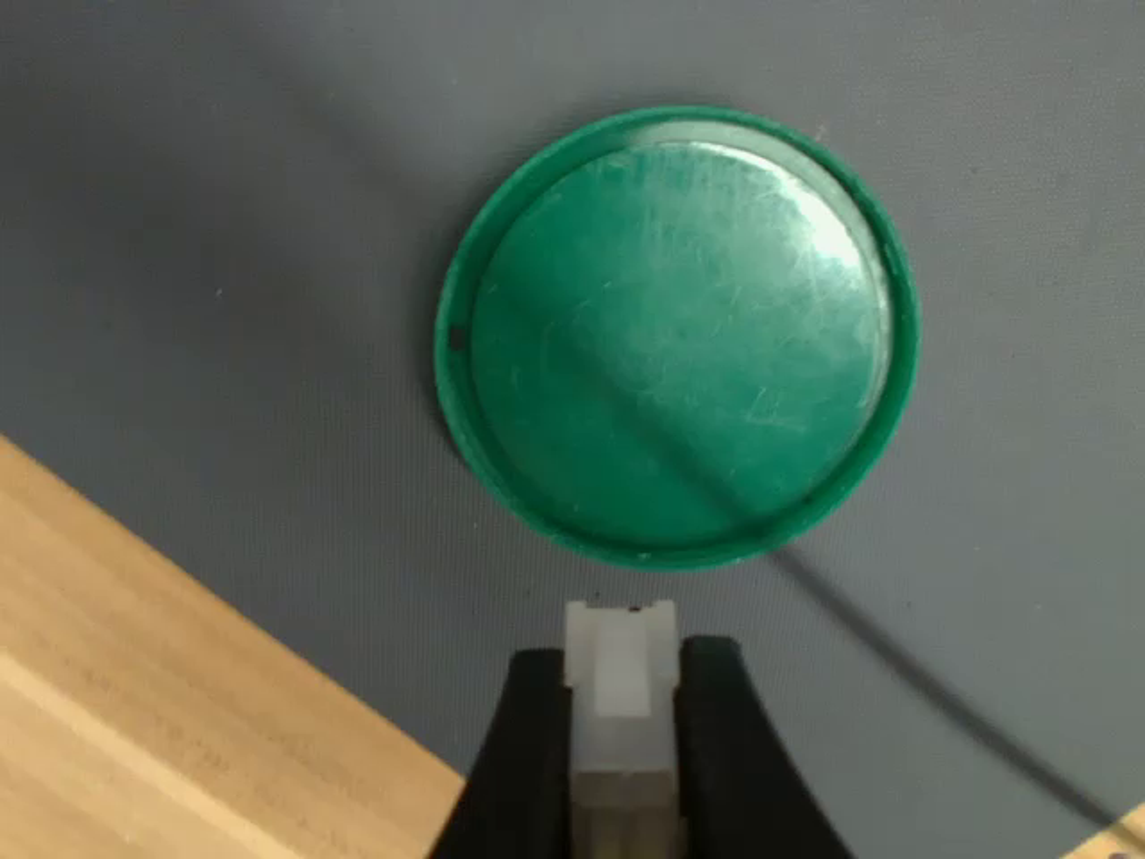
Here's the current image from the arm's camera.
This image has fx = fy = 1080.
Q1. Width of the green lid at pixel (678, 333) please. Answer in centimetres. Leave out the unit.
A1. 8.6

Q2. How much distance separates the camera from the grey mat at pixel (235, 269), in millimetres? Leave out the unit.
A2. 194

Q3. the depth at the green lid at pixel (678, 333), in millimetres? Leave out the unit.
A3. 195

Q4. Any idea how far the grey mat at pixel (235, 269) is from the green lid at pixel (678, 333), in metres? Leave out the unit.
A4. 0.080

